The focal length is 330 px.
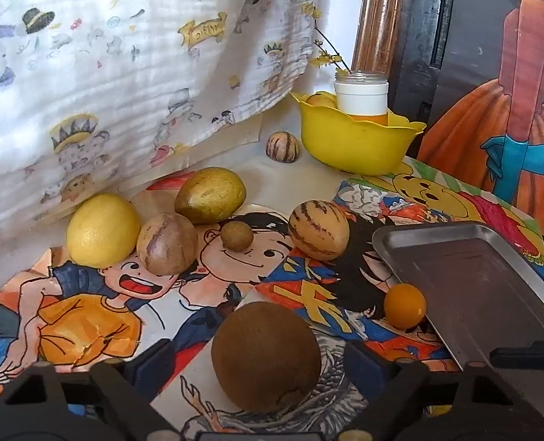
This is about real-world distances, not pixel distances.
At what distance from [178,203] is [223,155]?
0.153 m

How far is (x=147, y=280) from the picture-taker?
231mm

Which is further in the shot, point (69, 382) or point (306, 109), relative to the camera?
point (306, 109)

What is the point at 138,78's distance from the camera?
0.191m

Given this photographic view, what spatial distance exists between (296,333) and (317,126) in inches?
15.00

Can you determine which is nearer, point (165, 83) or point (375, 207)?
point (165, 83)

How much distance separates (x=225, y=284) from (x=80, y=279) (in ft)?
0.374

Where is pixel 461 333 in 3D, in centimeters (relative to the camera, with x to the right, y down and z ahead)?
(15.9, 8.8, 22.7)

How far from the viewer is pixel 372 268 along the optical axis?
290mm

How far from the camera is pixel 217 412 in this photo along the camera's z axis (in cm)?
14.7

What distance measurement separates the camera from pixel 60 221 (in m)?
0.225

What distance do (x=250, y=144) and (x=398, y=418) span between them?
45.6cm

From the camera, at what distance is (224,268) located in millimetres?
260

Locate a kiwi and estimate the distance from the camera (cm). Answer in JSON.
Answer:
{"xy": [266, 355], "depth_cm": 12.5}

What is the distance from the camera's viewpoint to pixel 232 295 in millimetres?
233

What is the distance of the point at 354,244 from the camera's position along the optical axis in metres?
0.323

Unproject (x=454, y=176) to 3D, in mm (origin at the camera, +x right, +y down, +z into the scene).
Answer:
(491, -134, 781)
